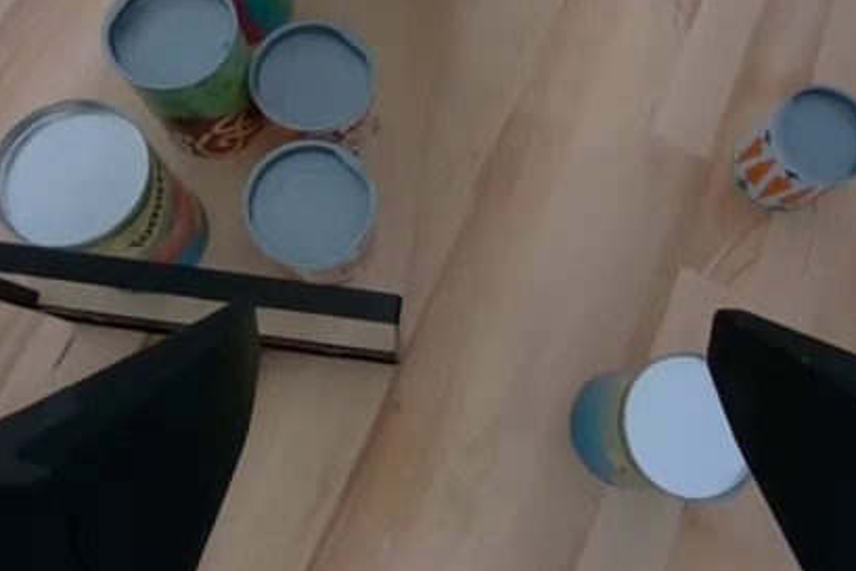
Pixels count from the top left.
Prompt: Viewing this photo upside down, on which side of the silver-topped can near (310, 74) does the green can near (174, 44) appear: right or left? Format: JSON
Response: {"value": "right"}

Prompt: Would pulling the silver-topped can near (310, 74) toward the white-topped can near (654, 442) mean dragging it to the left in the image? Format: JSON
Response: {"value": "no"}

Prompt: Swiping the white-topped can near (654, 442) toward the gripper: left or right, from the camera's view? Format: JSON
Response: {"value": "left"}

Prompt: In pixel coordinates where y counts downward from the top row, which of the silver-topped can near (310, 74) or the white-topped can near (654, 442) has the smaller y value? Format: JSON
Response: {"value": "the silver-topped can"}

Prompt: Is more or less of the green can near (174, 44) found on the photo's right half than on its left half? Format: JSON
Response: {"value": "less"}

